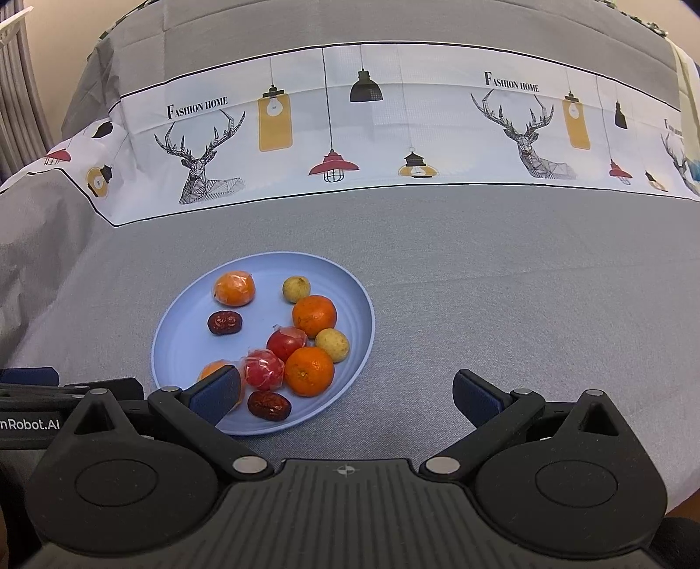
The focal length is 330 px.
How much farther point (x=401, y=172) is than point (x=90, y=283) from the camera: 12.8 centimetres.
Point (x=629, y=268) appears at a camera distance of 30.9 centimetres.
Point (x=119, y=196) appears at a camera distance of 50.6 centimetres.
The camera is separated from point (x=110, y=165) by 47.7 centimetres.
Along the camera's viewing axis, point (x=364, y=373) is 25.6 centimetres out.
